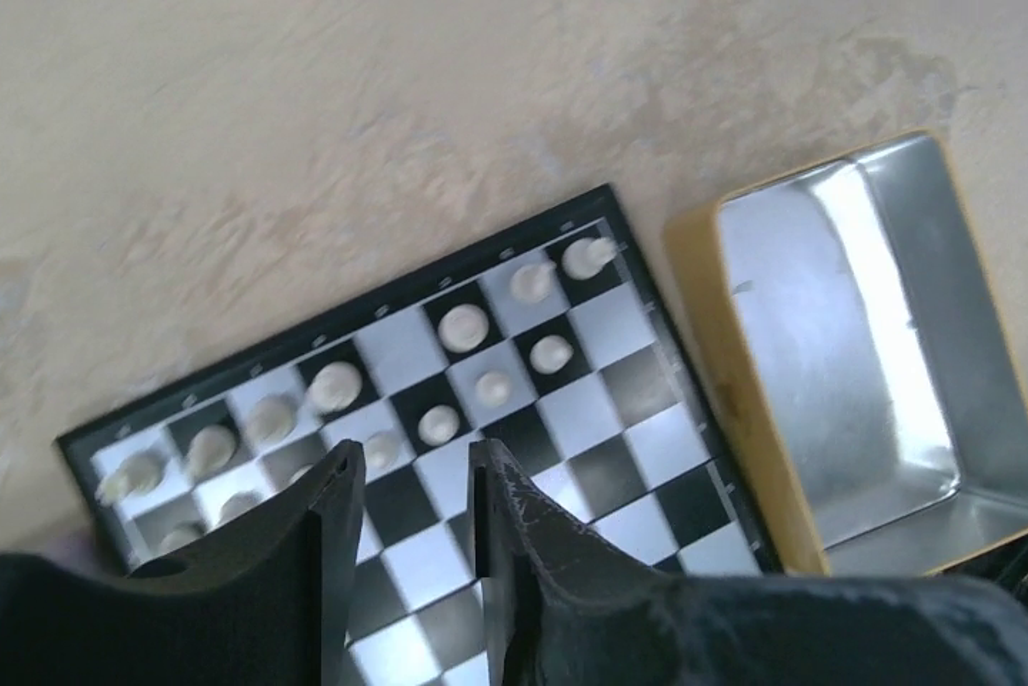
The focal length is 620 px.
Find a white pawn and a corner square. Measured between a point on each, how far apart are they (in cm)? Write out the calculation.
White pawn: at (591, 250), depth: about 28.5 cm
Corner square: at (693, 506), depth: about 29.6 cm
Gap in the image plane: about 13.2 cm
Depth gap = 29.6 - 28.5 = 1.1 cm
Distance = sqrt(gap in the image plane^2 + depth gap^2) = sqrt(13.2^2 + 1.1^2) = 13.2 cm
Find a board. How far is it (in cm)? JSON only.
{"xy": [604, 425], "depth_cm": 29.1}
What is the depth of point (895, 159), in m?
0.29
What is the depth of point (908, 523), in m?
0.31
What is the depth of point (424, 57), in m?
0.30
